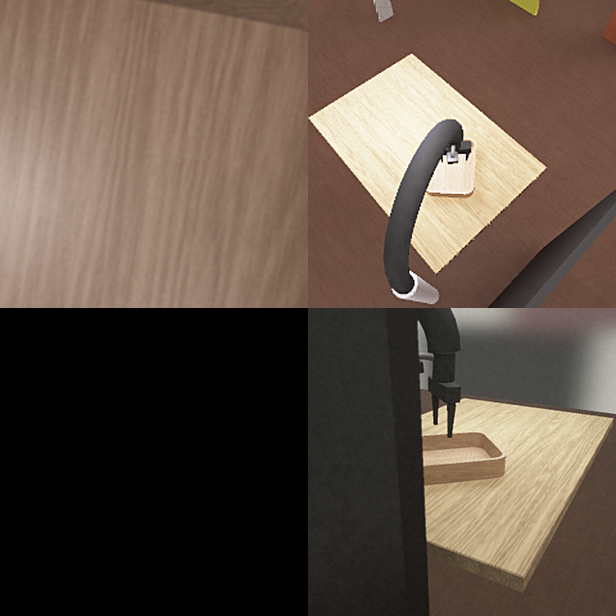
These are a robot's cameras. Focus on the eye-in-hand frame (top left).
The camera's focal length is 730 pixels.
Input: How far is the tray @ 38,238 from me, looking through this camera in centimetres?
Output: 21.6
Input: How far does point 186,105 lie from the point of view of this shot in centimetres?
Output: 22.5
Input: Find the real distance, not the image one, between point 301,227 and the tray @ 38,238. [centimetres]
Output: 8.0
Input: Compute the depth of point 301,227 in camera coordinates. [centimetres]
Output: 23.3
